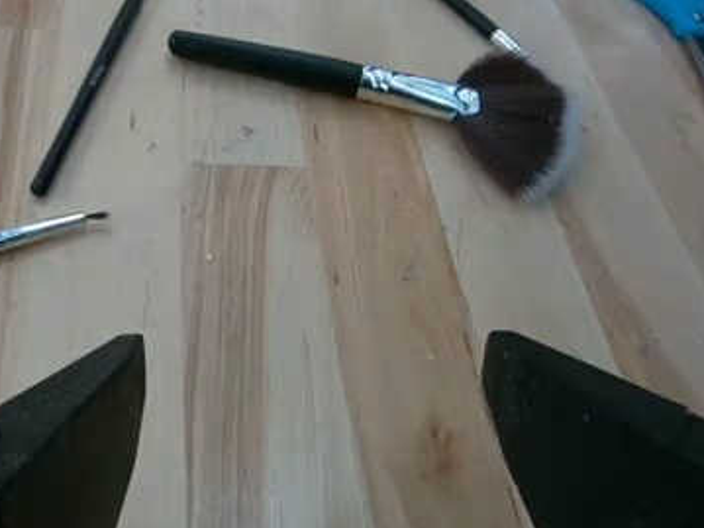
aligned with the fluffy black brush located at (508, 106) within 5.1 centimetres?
No
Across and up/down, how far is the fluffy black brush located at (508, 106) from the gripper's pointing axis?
Right 7.9 centimetres, then up 2.5 centimetres
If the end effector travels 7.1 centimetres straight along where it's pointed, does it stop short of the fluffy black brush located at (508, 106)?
Yes
